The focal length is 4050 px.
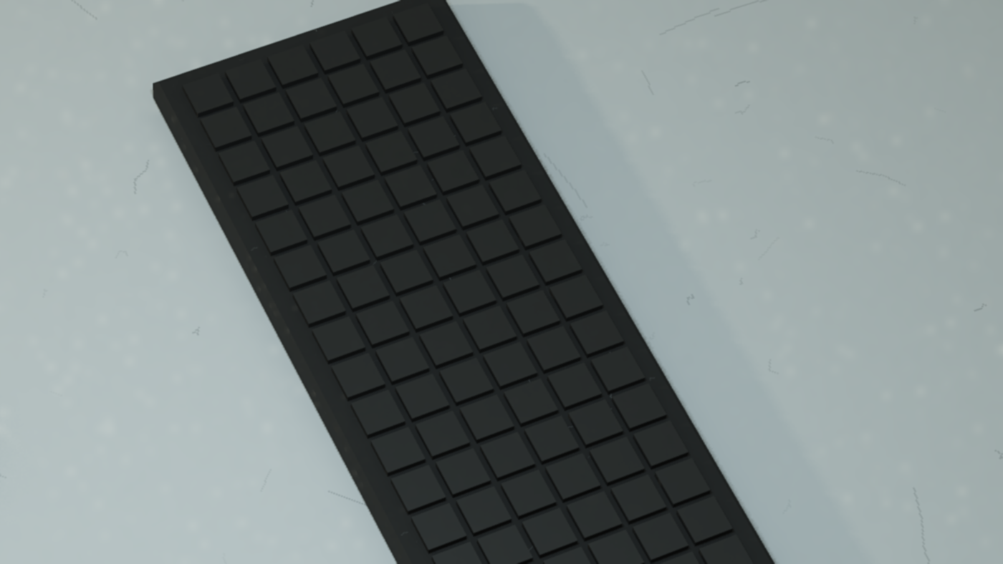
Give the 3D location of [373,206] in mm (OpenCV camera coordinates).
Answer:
(-52, -31, 1634)

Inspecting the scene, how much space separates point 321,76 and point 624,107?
127mm

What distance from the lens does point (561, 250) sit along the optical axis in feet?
5.33

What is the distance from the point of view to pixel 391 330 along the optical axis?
62.96 inches

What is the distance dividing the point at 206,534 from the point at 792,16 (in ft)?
1.17

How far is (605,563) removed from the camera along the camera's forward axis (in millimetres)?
1541

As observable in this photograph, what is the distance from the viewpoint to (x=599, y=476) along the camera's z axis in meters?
1.57

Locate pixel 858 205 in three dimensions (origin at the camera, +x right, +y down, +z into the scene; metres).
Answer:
(0.147, -0.032, 1.666)

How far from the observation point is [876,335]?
1629 mm

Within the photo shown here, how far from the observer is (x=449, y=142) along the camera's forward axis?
1654 millimetres

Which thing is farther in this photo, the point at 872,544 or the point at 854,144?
the point at 854,144

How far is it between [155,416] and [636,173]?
0.752ft

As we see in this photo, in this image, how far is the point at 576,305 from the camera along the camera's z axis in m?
1.61

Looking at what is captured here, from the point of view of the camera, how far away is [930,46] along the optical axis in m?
1.72

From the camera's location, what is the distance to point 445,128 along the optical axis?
65.28 inches

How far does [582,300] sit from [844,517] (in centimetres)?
13.7

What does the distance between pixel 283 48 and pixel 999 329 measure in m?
0.32

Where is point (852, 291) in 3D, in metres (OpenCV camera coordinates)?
(0.142, 0.004, 1.641)

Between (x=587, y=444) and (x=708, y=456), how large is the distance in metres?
0.05
